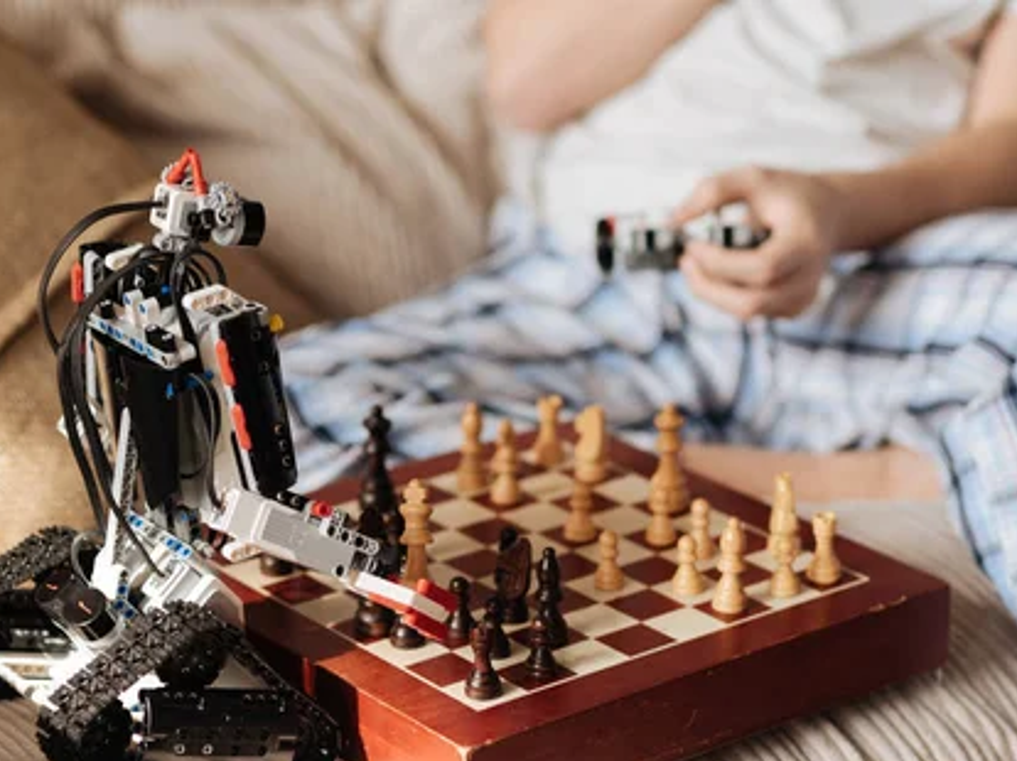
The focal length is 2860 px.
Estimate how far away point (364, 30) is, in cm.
237.0
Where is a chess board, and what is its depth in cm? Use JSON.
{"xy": [605, 661], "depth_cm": 165.5}
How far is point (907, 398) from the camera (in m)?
2.04
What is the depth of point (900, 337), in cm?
209.5
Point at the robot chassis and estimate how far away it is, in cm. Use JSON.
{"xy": [163, 524], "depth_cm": 161.5}
